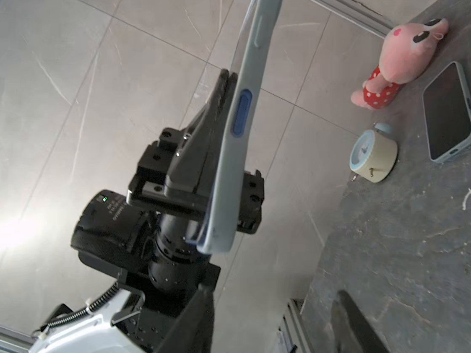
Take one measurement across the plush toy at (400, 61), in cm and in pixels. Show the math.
Actual span ≈ 8.2 cm
Endpoints: (381, 50), (420, 73)
Span in pixels = √((420 − 381)² + (73 − 50)²) = 45 px
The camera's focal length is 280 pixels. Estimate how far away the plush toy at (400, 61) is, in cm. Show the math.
Distance from the camera = focal length × actual span / span in pixels = 280 × 8.2 / 45 = 51.0 cm
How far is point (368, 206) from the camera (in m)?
0.539
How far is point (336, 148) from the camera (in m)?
0.763
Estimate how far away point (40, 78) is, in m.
0.679
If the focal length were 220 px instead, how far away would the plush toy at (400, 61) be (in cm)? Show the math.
Distance from the camera = focal length × actual span / span in pixels = 220 × 8.2 / 45 = 40.1 cm
